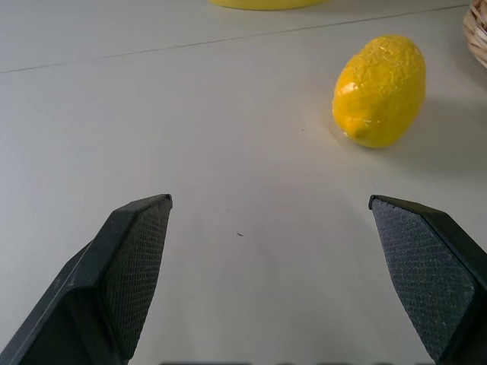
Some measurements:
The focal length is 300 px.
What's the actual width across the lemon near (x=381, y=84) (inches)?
1.8 in
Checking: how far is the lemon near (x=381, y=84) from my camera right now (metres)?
It's about 0.152 m away.
